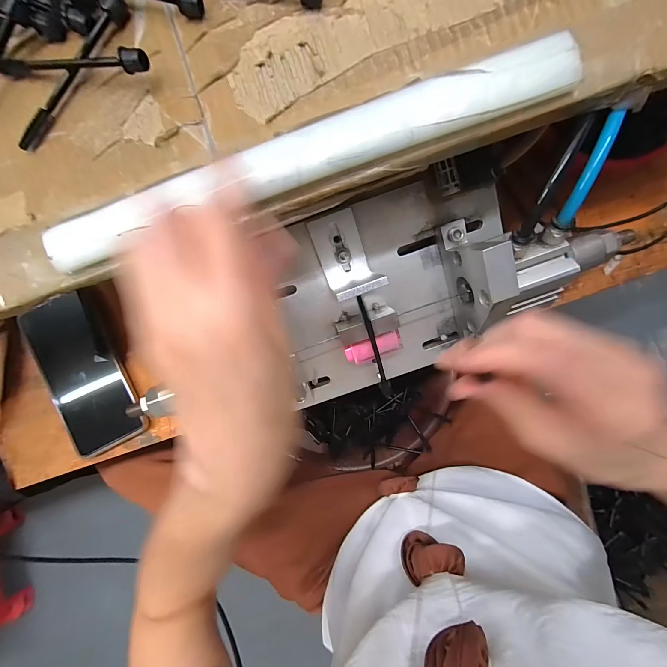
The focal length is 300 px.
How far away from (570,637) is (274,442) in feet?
0.73

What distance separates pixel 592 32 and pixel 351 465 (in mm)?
487

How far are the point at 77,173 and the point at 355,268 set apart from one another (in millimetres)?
189

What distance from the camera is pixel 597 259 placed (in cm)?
22.9

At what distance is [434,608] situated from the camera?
231 mm

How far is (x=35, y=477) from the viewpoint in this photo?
32.2 cm

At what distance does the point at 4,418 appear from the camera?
0.32m

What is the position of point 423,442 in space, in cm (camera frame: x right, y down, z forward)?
(13.6, 16.4, 45.7)

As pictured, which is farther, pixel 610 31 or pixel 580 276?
pixel 580 276

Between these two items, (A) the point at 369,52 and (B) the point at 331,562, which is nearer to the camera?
(A) the point at 369,52

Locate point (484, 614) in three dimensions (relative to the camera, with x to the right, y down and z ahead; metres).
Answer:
(0.109, 0.201, 0.217)

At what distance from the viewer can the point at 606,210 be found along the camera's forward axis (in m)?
0.30

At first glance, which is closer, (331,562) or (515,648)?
(515,648)

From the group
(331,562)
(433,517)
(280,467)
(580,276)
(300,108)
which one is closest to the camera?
(280,467)

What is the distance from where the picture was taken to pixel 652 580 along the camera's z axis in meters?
0.68

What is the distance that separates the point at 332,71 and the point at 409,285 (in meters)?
0.16

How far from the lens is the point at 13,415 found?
32.5 centimetres

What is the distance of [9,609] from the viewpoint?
3.401ft

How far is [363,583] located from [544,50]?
442mm

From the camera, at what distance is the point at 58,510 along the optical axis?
1268 mm

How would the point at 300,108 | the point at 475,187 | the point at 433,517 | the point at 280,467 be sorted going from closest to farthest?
1. the point at 280,467
2. the point at 300,108
3. the point at 475,187
4. the point at 433,517

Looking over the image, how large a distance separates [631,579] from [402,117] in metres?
1.03

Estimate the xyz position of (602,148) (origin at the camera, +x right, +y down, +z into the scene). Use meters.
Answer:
(0.156, -0.107, 0.176)
